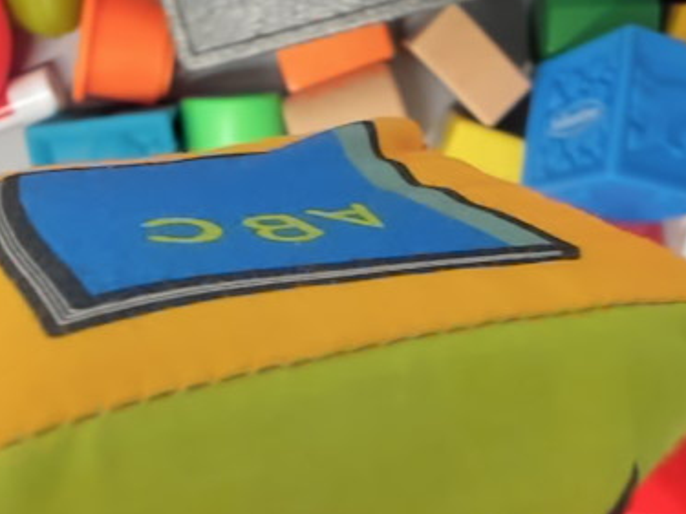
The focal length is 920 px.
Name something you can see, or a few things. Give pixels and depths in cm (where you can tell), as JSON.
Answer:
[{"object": "large soft fabric cube", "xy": [310, 458]}, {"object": "blue rubber block", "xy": [635, 119], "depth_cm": 32.0}]

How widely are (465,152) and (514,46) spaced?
0.056 meters

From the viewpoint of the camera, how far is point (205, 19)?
1.126ft

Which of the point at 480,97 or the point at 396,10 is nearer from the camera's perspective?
the point at 396,10

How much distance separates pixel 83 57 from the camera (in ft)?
1.136

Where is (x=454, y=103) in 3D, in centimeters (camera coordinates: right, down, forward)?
(4.8, -6.6, 40.0)

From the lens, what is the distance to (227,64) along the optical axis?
1.298ft

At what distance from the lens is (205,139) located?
371 millimetres

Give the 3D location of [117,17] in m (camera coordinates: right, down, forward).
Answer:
(-0.084, -0.089, 0.349)

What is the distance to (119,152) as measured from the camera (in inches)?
13.89

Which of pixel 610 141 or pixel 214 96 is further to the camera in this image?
pixel 214 96

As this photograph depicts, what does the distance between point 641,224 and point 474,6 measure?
0.371ft

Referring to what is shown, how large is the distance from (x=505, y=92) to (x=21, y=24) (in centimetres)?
20.1

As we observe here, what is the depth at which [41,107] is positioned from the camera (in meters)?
0.381

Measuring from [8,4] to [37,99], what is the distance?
38mm

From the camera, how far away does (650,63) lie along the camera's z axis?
32.4 cm

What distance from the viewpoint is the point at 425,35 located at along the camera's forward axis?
35.4cm

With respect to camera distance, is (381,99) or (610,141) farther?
(381,99)
